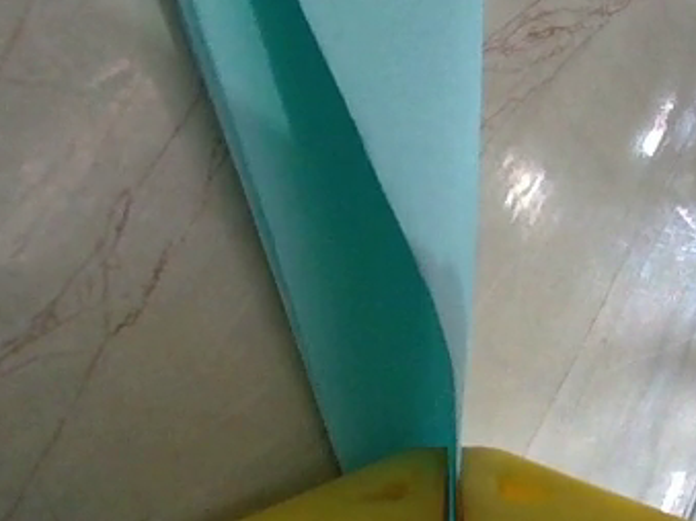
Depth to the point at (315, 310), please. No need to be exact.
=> 0.08 m
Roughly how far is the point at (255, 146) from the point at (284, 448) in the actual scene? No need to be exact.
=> 0.03 m
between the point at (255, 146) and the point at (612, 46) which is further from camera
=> The point at (612, 46)
